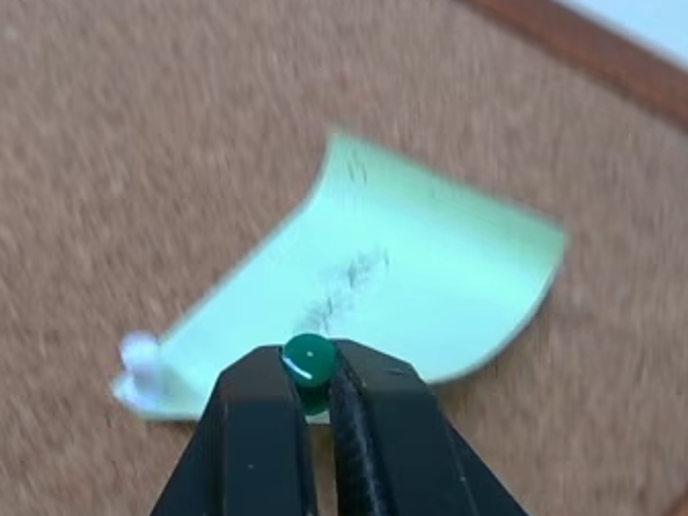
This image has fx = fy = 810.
Checking: how far is the white pin at 138,355 from the surface at 465,392? No need to be exact.

0.06 m.

Estimate the distance from the camera to the surface at 465,392. No need to be exact.

0.15 m.

Compare the white pin at 138,355 with the green pin at 308,355: which one is closer to the camera?

The green pin.

Looking at this photo, what's the depth of the surface at 418,213? No need to be exact.

0.17 m.

Taking 0.3 m as the threshold, is the surface at 267,228 beyond it from the camera?

No.

